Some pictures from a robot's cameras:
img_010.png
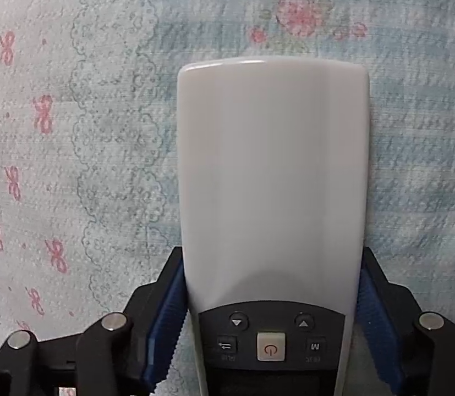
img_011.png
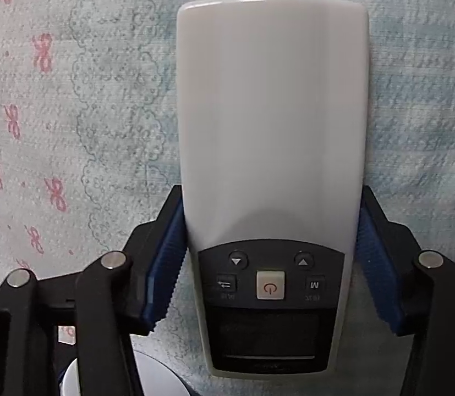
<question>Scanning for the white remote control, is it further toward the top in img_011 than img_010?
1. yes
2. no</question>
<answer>1</answer>
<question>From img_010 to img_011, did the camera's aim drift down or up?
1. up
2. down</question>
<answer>2</answer>
